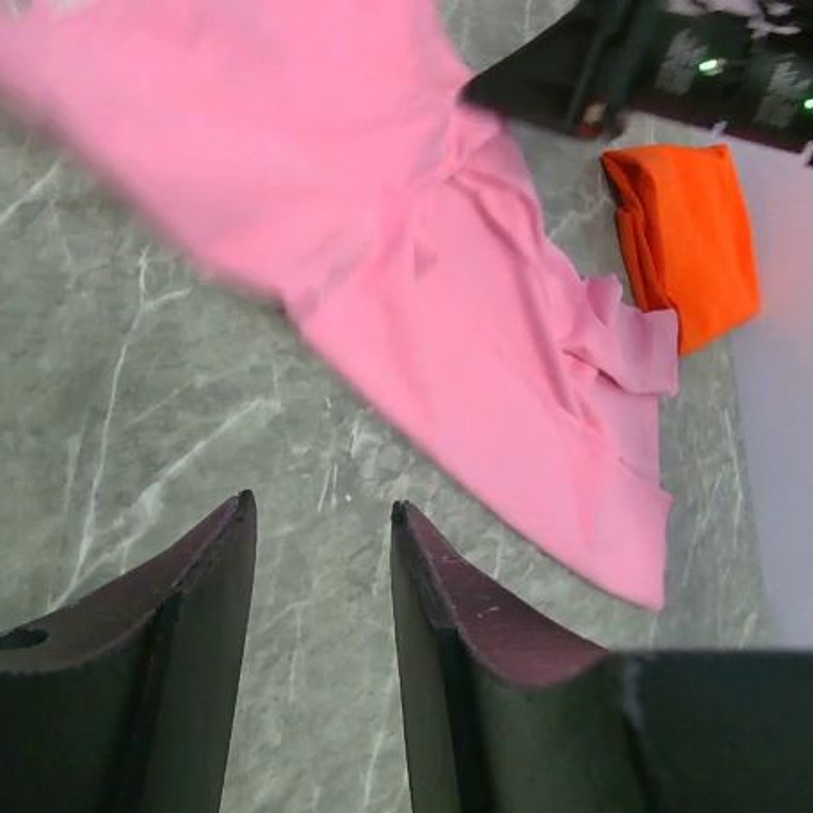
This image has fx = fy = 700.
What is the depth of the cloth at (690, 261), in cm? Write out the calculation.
Physical size ≈ 20.0 cm
Edge pixels: (666, 145), (708, 341)
Size in pixels = sqrt((708 - 666)^2 + (341 - 145)^2) = 200 px
Depth = focal length * physical size / size in pixels = 700 * 20.0 / 200 = 70.0 cm
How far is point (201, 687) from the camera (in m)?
0.10
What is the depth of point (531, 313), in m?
0.51
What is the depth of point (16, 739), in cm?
5.1
